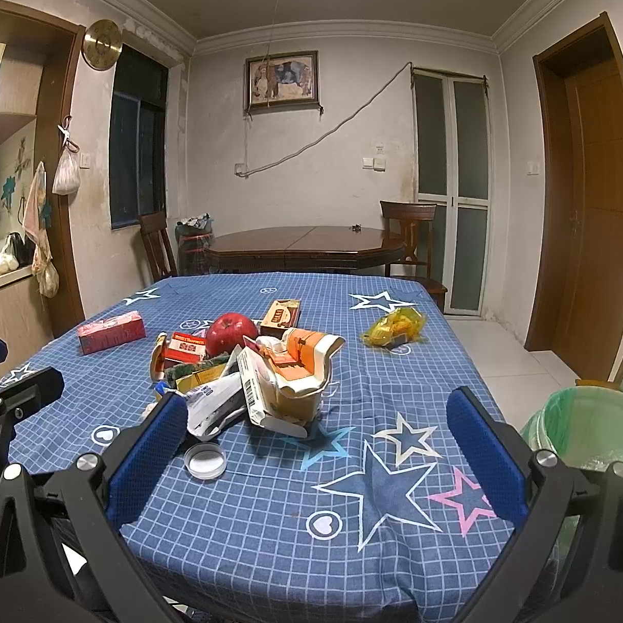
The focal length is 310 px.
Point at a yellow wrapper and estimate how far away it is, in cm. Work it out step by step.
Position in the image: (393, 326)
Endpoints: (389, 313), (399, 345)
Apparent size = sqrt((399 - 389)^2 + (345 - 313)^2) = 34 px
Physical size ≈ 5.3 cm
Distance from the camera = focal length * physical size / apparent size = 310 * 5.3 / 34 = 48.3 cm
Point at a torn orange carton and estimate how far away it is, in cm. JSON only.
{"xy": [304, 366], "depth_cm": 31.3}
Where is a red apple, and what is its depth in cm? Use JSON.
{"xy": [229, 330], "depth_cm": 40.6}
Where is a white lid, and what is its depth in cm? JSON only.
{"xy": [205, 459], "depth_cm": 25.6}
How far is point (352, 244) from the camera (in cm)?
143.1
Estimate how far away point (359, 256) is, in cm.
123.8
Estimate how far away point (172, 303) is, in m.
0.67
